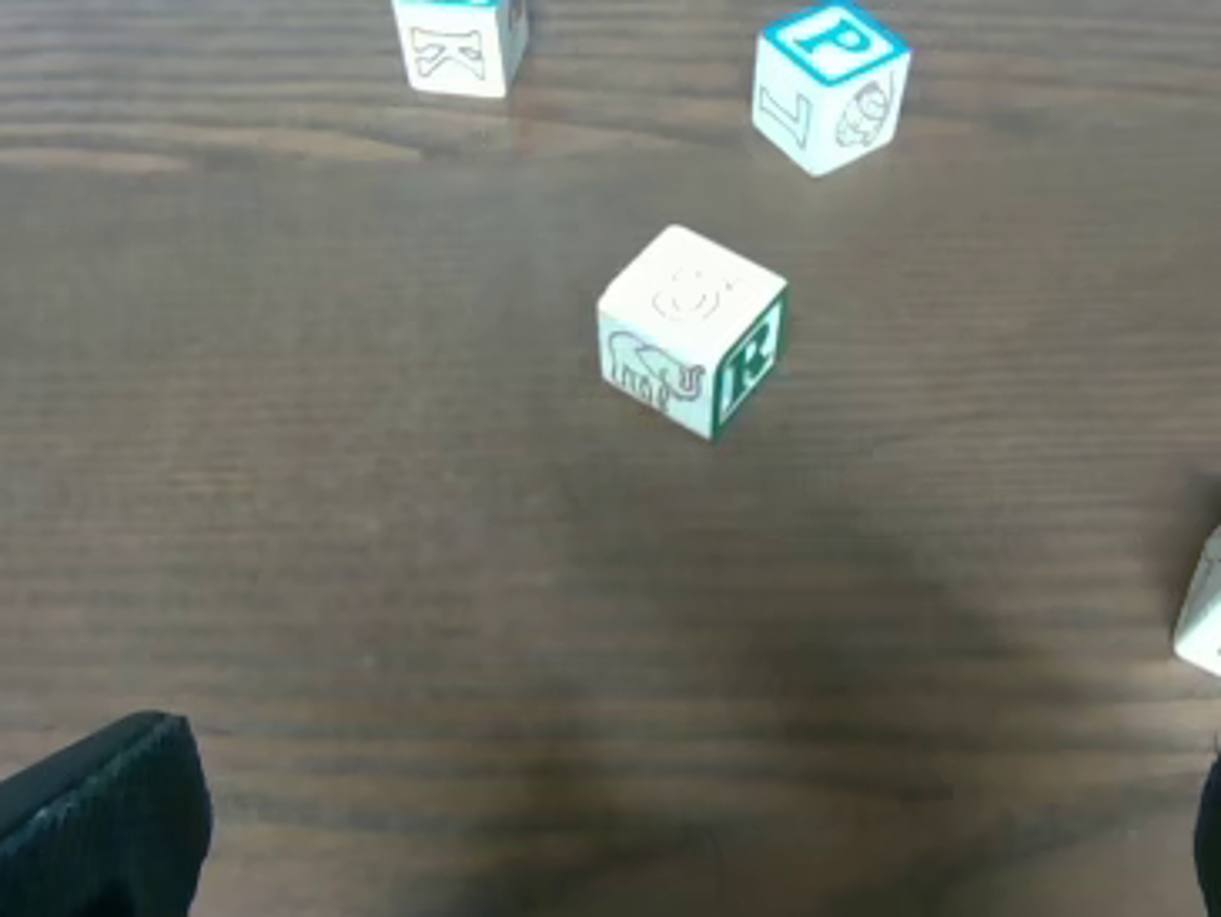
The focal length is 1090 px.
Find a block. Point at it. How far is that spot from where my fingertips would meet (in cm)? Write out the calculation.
Where the fingertips would meet: pixel (683, 774), depth ≈ 9.5 cm
Block: pixel (697, 306), depth ≈ 22.8 cm
Ahead = object depth - fingertip depth = 22.8 - 9.5 = 13.3 cm
Right of the fingertips ≈ 0.2 cm
Down from the fingertips ≈ -5.1 cm
Distance = √(ahead² + right² + down²) = √(13.3² + 0.2² + (-5.1)²) = 14.2 cm
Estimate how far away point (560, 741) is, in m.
0.204
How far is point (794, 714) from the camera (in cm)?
20.8
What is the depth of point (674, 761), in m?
0.203
